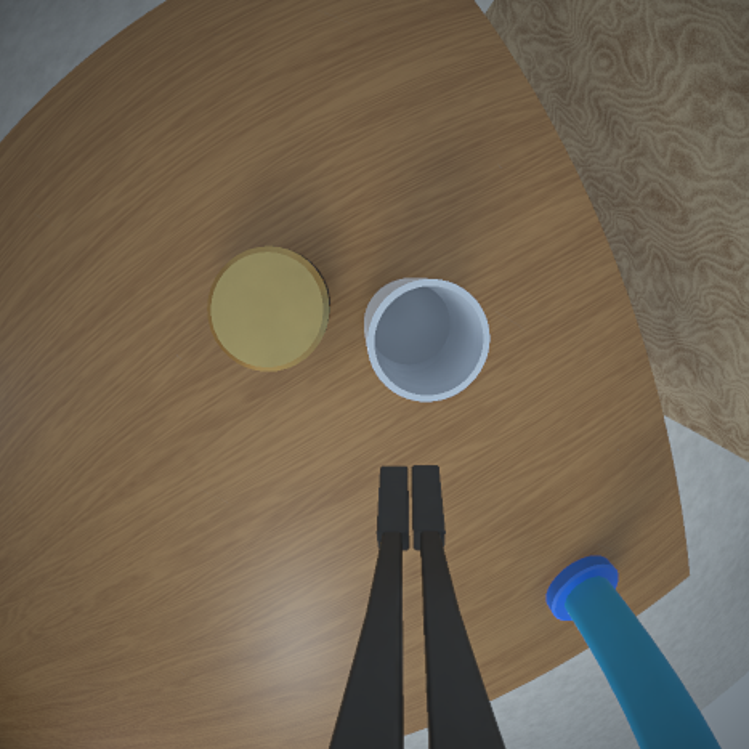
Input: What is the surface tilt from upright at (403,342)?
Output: approximately 90 deg
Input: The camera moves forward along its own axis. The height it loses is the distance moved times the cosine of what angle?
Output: approximately 15 deg
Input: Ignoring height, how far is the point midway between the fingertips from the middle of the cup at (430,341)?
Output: approximately 1.6 inches
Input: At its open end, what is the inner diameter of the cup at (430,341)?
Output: approximately 2.6 inches
